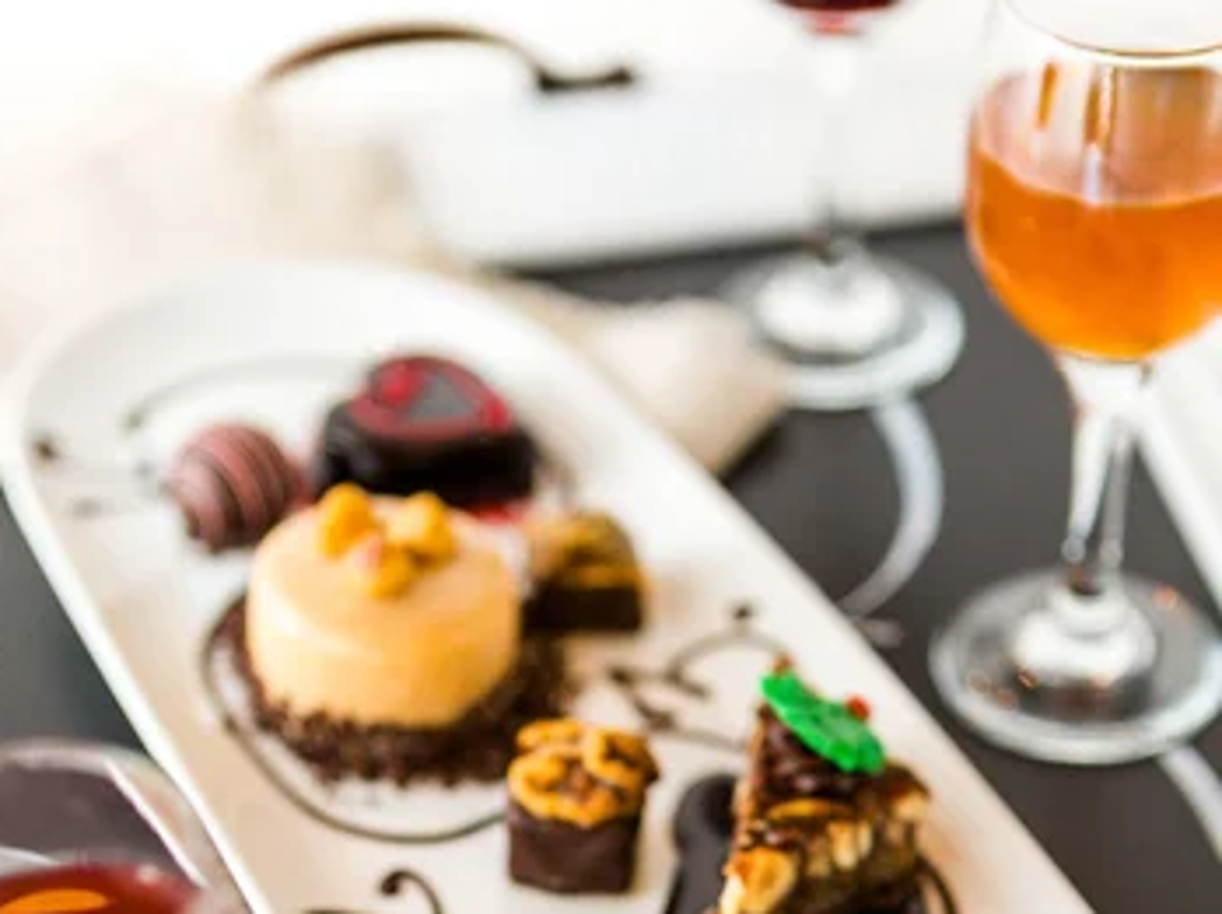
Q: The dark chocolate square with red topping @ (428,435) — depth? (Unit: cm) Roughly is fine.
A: Around 87cm.
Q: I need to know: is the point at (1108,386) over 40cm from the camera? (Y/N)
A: Y.
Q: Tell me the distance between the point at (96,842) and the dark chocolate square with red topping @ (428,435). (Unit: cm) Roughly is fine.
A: Approximately 27cm.
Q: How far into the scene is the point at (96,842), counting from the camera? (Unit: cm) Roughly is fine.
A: It's 62cm away.
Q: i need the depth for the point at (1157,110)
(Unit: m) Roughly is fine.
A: Approximately 0.76m.
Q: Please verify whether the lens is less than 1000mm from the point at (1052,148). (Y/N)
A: Y.
